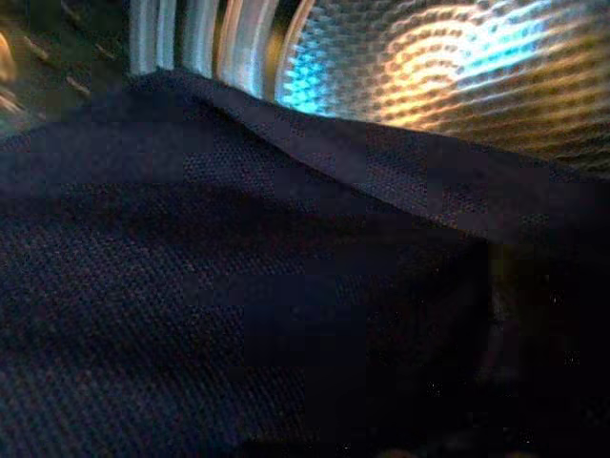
**Check whether the distance from the camera to the surface at (150, 303) exceeds 0.04 m.**
yes

**Give the depth of the dimpled steel drum seen at (457, 67) relative to the camera. Report lengths in m.**
0.336

**which of the surface at (477, 36) and the surface at (22, 239) does the camera see from farther away**
surface at (477, 36)

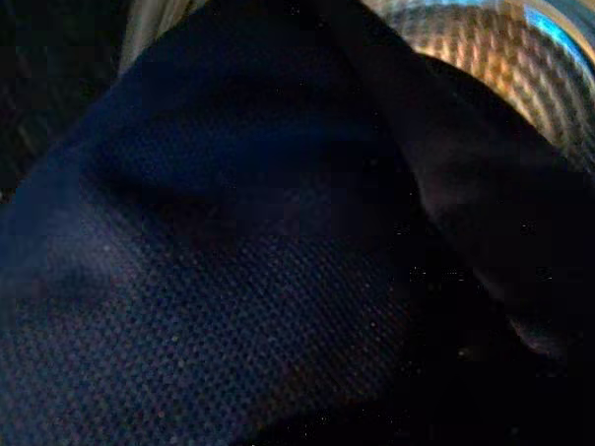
**Check whether the distance from the camera to the navy garment seen at (181, 278) exceeds 0.1 m.**
no

**Give the depth of the surface at (579, 31) relative to the camera. Report lengths in m.**
0.317

**which of the surface at (546, 82) and the surface at (376, 317) does the camera see from farther away**
surface at (546, 82)

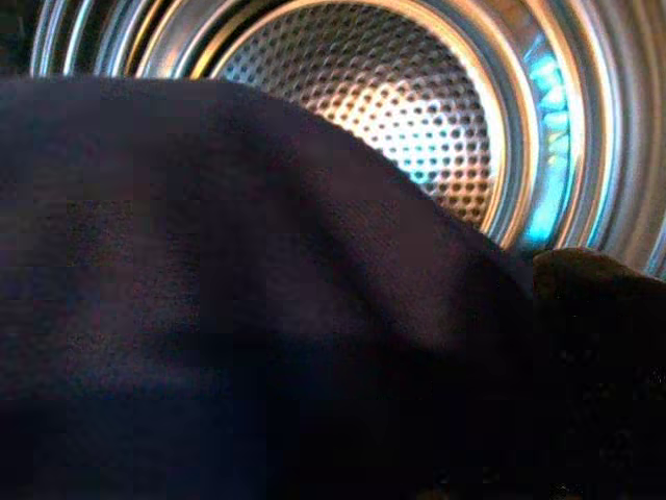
**Check whether the distance from the camera to the perforated steel drum seen at (416, 116) exceeds 0.2 m.**
yes

**Give the depth of the surface at (520, 186) relative to the camera. Report lengths in m.**
0.368

**which of the surface at (354, 58) and the surface at (176, 263) does the camera see from farther away**
surface at (354, 58)

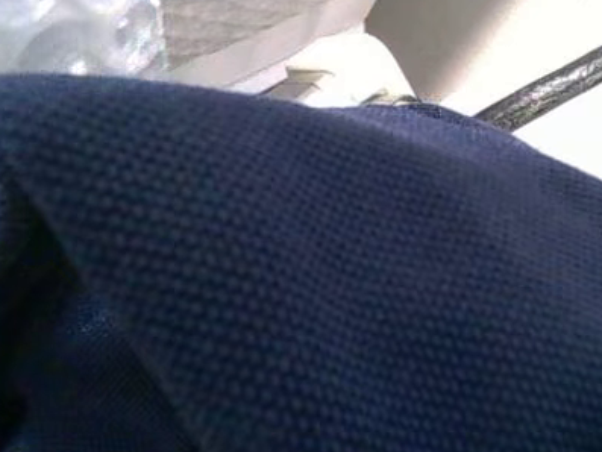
**Check whether the distance from the camera to the navy knit seen at (338, 335) exceeds 0.034 m.**
yes

**Give the depth of the surface at (344, 193) relative to the camera. Report lengths in m.**
0.062

